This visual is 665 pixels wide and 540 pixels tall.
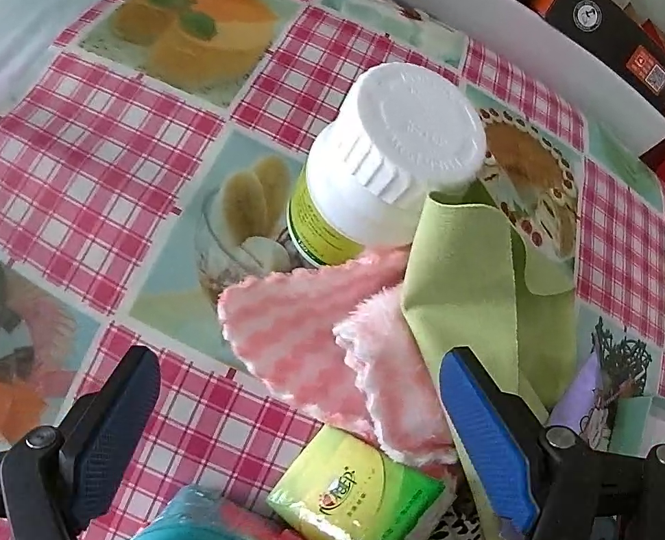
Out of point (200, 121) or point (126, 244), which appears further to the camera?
point (200, 121)

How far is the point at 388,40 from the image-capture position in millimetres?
267

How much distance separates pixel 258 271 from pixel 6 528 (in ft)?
0.621

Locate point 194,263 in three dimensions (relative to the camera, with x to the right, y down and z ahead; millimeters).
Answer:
(-66, -3, 194)

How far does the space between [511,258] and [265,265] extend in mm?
120

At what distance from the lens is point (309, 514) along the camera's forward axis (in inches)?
5.70

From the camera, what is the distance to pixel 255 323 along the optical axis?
16.6 centimetres

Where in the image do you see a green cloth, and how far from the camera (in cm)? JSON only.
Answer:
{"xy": [477, 290], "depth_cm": 13.8}

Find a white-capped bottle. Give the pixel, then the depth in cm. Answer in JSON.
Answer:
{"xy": [388, 167], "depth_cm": 11.9}

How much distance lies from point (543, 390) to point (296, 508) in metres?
0.119

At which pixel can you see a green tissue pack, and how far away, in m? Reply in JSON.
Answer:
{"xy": [357, 503], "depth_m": 0.138}

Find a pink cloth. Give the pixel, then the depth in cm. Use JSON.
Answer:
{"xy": [299, 338], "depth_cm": 16.9}

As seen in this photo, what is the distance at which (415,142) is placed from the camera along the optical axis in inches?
4.83

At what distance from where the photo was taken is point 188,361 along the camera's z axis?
18.0 cm

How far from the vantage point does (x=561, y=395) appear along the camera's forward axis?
0.169 metres

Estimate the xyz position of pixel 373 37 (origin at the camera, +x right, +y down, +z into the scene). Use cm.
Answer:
(3.2, -16.3, 26.4)

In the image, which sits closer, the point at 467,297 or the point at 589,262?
the point at 467,297

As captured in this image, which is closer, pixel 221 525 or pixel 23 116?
pixel 221 525

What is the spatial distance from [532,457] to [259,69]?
0.242 meters

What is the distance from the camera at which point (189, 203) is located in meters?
0.200

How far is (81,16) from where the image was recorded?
0.207 meters
